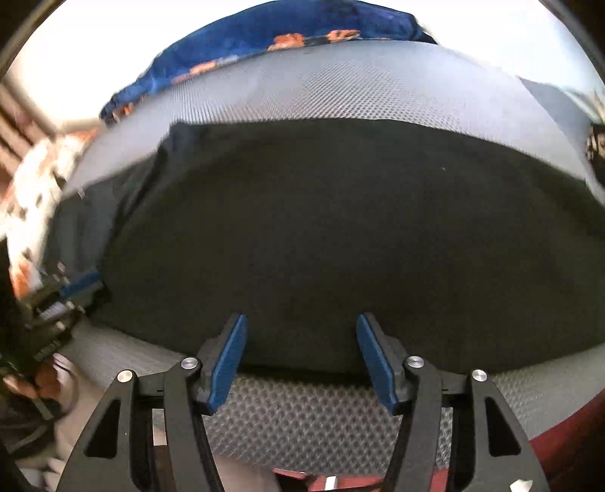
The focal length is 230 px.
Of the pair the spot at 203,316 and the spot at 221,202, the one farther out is the spot at 221,202.
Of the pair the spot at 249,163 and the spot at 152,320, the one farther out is the spot at 249,163.
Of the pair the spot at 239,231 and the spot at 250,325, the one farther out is the spot at 239,231.
